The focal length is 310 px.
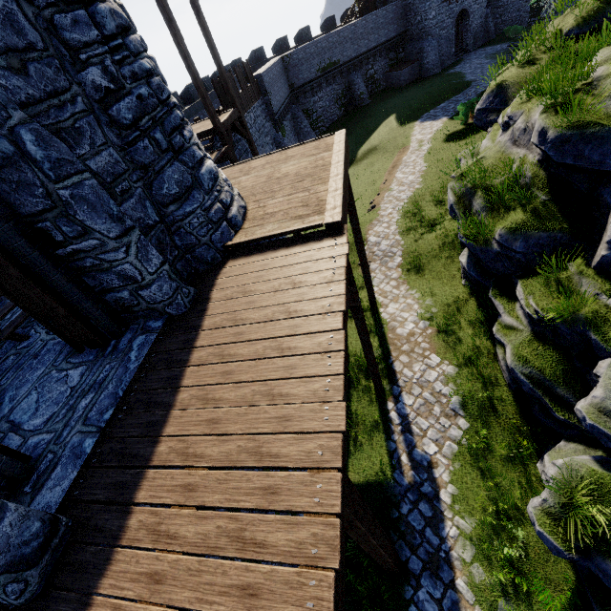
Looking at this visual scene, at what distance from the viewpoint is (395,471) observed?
7.71 m

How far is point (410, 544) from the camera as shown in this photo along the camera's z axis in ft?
21.8

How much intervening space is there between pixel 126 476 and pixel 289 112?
1275 inches

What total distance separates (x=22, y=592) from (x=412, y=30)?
46049 millimetres

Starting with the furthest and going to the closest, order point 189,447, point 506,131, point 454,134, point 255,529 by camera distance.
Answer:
point 454,134 > point 506,131 > point 189,447 > point 255,529

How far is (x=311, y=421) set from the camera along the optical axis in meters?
3.01

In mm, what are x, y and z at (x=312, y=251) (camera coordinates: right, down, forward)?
(121, -909, 5148)

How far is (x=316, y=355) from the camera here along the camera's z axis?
3.56 m

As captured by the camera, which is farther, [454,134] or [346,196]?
[454,134]

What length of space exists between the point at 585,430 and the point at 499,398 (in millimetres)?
1965

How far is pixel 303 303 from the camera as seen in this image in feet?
14.1

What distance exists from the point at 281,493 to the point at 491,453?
6.83 metres

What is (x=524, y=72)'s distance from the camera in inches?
433

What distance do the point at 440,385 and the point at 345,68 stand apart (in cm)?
3479

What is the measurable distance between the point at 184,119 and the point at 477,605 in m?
10.8

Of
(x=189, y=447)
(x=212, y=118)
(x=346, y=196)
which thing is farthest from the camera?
(x=212, y=118)

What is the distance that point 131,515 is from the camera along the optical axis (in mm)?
2902

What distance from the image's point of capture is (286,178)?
7602mm

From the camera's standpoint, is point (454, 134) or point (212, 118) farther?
point (454, 134)

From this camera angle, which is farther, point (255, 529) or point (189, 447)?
point (189, 447)

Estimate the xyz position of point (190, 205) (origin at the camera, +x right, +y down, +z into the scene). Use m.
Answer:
(-2.07, -1.80, 5.50)

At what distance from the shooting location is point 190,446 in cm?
323

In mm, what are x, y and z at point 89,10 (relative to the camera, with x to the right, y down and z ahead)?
(-2981, -4073, 4211)
